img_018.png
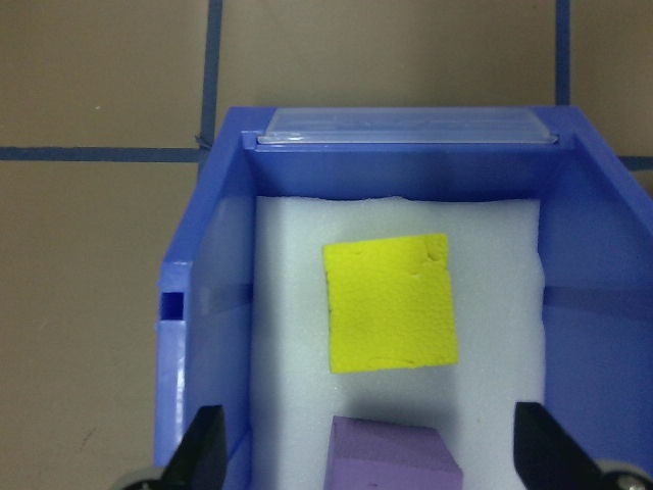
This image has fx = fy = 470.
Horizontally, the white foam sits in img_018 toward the right.
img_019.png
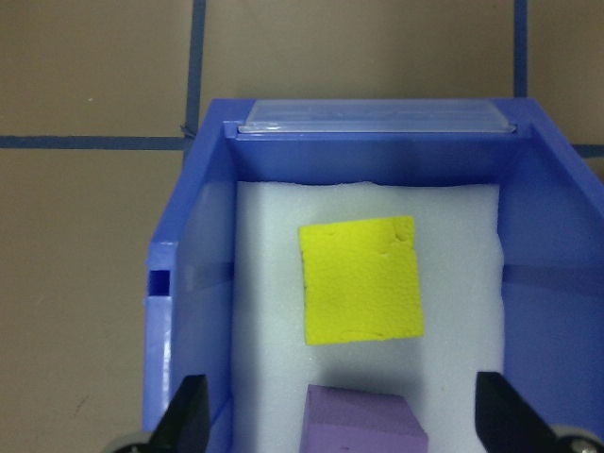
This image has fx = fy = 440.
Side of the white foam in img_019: right.
